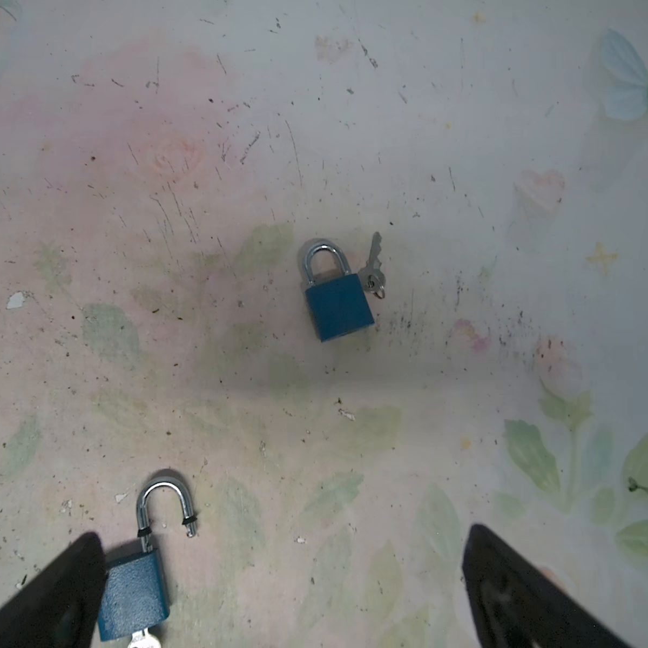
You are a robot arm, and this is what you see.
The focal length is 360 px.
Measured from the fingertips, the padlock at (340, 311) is 167 millimetres away.
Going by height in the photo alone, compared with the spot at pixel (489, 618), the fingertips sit higher.
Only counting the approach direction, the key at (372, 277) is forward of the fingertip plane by 186 millimetres.
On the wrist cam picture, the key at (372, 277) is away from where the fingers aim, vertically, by 8 millimetres up.
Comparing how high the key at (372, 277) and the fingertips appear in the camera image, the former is higher.
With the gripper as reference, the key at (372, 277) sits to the right.
